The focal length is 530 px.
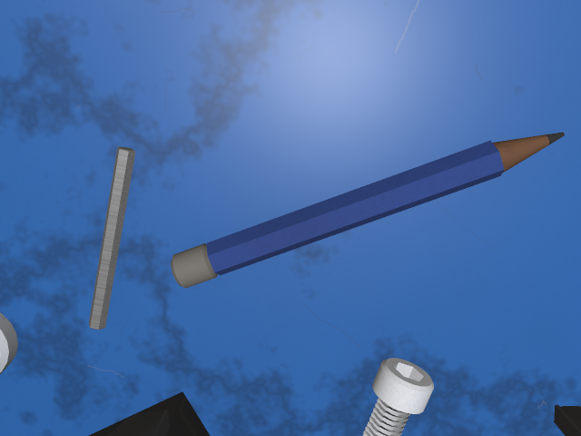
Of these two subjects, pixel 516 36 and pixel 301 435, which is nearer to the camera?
pixel 516 36

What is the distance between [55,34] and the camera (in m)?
0.135

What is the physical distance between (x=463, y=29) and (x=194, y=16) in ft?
0.223

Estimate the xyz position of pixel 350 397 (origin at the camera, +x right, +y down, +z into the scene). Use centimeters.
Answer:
(1.8, 5.4, 15.8)

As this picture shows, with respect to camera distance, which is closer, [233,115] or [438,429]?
[233,115]

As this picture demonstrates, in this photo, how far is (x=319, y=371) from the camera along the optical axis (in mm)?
156

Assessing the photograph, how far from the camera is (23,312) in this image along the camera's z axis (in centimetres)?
15.3

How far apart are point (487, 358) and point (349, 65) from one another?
0.093 m

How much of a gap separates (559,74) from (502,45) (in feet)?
0.055

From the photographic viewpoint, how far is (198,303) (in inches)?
5.97

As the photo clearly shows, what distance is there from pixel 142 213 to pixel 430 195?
77mm

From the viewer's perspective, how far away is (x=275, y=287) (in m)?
0.150

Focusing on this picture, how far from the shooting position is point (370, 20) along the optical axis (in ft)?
0.437

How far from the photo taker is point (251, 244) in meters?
0.138

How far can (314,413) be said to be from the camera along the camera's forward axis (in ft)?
0.523

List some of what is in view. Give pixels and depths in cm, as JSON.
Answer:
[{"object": "pencil", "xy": [354, 208], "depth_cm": 13.5}, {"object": "bolt", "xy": [398, 396], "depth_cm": 14.1}]

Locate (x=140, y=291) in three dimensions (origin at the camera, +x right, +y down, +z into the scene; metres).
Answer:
(-0.043, 0.021, 0.151)
